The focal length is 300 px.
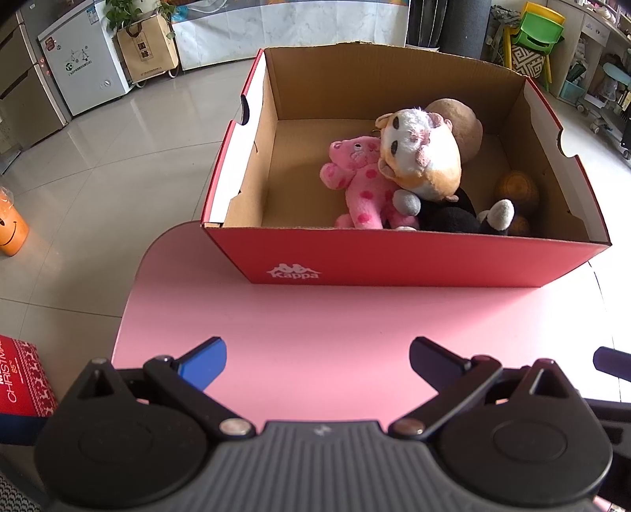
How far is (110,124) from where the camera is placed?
1024 mm

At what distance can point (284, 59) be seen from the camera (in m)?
0.262

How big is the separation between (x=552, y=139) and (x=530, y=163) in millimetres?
53

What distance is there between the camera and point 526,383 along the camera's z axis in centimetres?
7.0

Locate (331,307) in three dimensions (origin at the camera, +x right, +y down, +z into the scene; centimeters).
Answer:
(0.9, 3.3, 26.4)

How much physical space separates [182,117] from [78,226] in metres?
0.573

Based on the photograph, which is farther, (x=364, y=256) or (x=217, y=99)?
(x=217, y=99)

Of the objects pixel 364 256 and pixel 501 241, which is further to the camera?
pixel 364 256

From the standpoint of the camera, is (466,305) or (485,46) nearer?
(466,305)

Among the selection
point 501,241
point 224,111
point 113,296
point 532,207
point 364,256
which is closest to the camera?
point 501,241

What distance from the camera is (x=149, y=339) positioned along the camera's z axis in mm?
254

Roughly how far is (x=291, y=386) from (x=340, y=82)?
1.073 ft

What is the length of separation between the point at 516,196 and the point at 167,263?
0.383 m

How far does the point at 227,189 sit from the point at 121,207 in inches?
29.28

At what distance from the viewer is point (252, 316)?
0.263m

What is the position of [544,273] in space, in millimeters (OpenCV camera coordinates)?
(214, 2, 222)

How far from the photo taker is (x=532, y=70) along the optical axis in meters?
1.088

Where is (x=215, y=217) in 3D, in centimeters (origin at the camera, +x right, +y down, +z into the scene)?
(-7.0, -3.5, 18.2)

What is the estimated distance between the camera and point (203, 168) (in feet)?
2.496

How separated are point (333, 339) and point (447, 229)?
0.138 meters

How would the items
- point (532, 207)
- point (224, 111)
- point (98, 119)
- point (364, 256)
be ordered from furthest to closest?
point (98, 119)
point (224, 111)
point (532, 207)
point (364, 256)

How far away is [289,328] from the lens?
10.09 inches

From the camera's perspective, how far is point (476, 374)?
0.263ft
